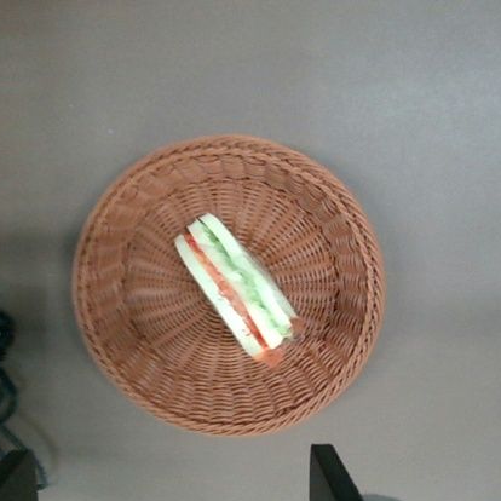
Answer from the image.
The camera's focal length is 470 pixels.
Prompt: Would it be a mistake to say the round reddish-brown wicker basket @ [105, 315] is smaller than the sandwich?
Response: Yes

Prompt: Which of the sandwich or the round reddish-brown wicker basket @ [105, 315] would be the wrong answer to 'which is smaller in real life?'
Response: The round reddish-brown wicker basket

